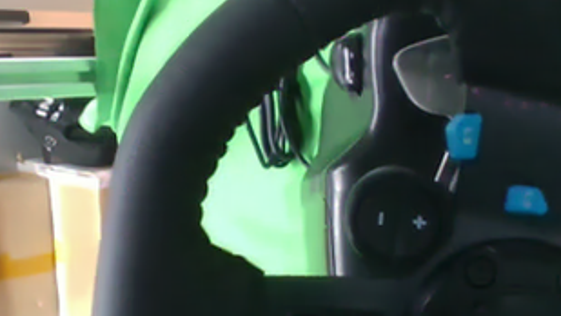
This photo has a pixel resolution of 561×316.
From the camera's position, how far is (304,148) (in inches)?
21.40

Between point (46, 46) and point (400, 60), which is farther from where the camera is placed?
point (46, 46)

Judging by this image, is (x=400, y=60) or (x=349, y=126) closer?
(x=400, y=60)

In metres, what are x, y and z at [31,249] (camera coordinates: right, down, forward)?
(-0.536, 0.197, 1.754)

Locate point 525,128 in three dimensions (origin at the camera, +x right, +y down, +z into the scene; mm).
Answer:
(74, -9, 249)

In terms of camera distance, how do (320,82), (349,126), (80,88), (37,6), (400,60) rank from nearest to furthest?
(400,60) → (349,126) → (320,82) → (80,88) → (37,6)

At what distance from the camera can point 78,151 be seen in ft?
5.710

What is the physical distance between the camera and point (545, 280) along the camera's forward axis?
25.4 centimetres

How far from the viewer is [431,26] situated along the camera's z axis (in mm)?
305

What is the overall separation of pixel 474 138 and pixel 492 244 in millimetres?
33

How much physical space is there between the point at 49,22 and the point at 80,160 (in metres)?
0.300

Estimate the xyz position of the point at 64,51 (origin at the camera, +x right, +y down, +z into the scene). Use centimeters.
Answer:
(-47.3, -23.2, 179.7)

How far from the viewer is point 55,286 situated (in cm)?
180.0

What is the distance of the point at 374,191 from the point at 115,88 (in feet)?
1.424

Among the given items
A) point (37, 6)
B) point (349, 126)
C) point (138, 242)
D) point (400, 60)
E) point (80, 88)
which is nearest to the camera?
point (138, 242)

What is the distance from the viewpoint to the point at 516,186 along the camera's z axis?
0.826ft

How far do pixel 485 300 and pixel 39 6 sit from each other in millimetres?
1624

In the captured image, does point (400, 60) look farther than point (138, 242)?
Yes

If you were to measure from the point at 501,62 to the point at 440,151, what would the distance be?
0.203 feet

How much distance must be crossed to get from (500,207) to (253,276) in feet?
0.258

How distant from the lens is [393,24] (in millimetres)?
311

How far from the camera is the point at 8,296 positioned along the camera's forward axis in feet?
5.650

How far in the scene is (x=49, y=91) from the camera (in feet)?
2.020
